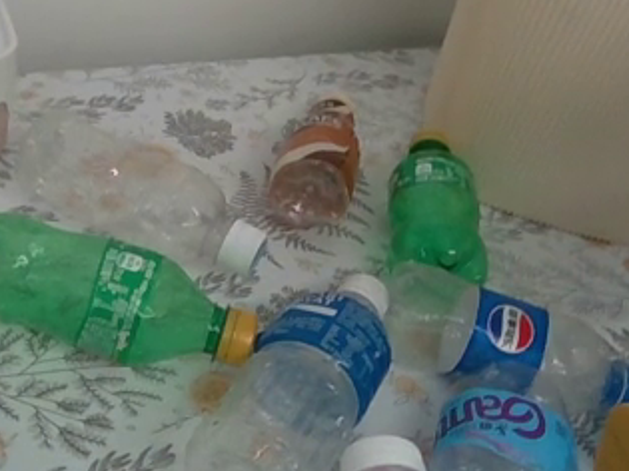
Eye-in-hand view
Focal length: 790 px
Seen from the camera, in which direction would pushing the long green bottle located at [102, 284] sideways never bring it nearer to the brown bottle located at [316, 166]: left or right? -> left
Reading the photo row by row from the top, which of the brown bottle located at [316, 166] or the long green bottle located at [102, 284] would you reach first? -> the brown bottle
Were the wrist camera rolled upside down about its lens axis, would the brown bottle located at [316, 166] show up to the right or left of the long green bottle located at [102, 284]? -> left
